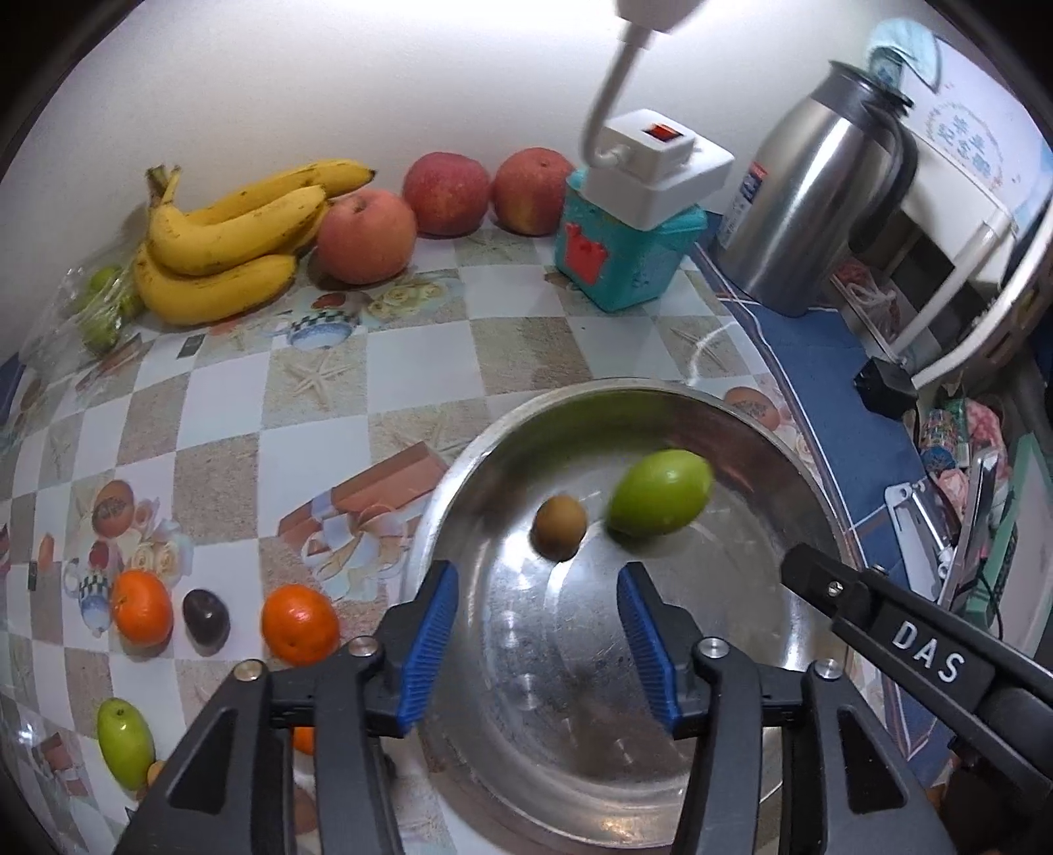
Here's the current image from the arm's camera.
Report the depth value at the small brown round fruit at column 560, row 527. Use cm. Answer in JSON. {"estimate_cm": 17.6}
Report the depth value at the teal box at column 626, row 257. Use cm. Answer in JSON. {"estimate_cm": 22.4}
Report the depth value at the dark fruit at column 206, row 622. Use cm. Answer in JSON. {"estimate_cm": 12.9}
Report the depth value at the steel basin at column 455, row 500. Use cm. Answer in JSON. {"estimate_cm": 16.2}
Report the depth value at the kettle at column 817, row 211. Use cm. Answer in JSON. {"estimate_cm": 23.3}
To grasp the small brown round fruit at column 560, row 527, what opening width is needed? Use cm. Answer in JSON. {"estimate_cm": 2.4}
